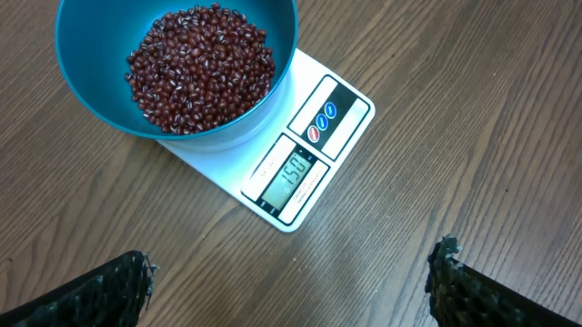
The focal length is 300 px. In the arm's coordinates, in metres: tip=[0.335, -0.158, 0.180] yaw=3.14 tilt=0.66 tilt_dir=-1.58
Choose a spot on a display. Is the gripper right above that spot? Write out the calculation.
Display: at (287, 180)
Going straight down, the gripper lands at: (289, 240)
Error right in the image ≈ -0.002 m
Error up in the image ≈ 0.054 m
Image right, in the arm's axes = (cos(yaw), sin(yaw)) = (cos(3.14), sin(3.14)) = (-1.000, 0.002)
Image up, in the arm's axes = (-sin(yaw), cos(yaw)) = (-0.002, -1.000)
Move = error right × image right + error up × image up = -0.002 × (-1.000, 0.002) + 0.054 × (-0.002, -1.000) = (0.002, -0.054) m
Target = tip + move = (0.335, -0.158) + (0.002, -0.054) = (0.337, -0.212) m
Distance to move = √(0.002² + (-0.054)²) = 0.054 m
Lined up (within 0.02 m)? 0.054 ≥ 0.02, so no
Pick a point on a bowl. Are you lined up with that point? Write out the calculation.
Bowl: at (102, 27)
Going straight down, the gripper lands at: (289, 240)
Error right in the image ≈ -0.149 m
Error up in the image ≈ 0.165 m
Image right, in the arm's axes = (cos(yaw), sin(yaw)) = (cos(3.14), sin(3.14)) = (-1.000, 0.002)
Image up, in the arm's axes = (-sin(yaw), cos(yaw)) = (-0.002, -1.000)
Move = error right × image right + error up × image up = -0.149 × (-1.000, 0.002) + 0.165 × (-0.002, -1.000) = (0.149, -0.165) m
Target = tip + move = (0.335, -0.158) + (0.149, -0.165) = (0.484, -0.323) m
Distance to move = √(0.149² + (-0.165)²) = 0.222 m
Lined up (within 0.02 m)? 0.222 ≥ 0.02, so no
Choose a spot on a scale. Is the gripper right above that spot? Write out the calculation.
Scale: at (274, 158)
Going straight down, the gripper lands at: (289, 240)
Error right in the image ≈ -0.015 m
Error up in the image ≈ 0.074 m
Image right, in the arm's axes = (cos(yaw), sin(yaw)) = (cos(3.14), sin(3.14)) = (-1.000, 0.002)
Image up, in the arm's axes = (-sin(yaw), cos(yaw)) = (-0.002, -1.000)
Move = error right × image right + error up × image up = -0.015 × (-1.000, 0.002) + 0.074 × (-0.002, -1.000) = (0.015, -0.074) m
Target = tip + move = (0.335, -0.158) + (0.015, -0.074) = (0.350, -0.232) m
Distance to move = √(0.015² + (-0.074)²) = 0.076 m
Lined up (within 0.02 m)? 0.076 ≥ 0.02, so no
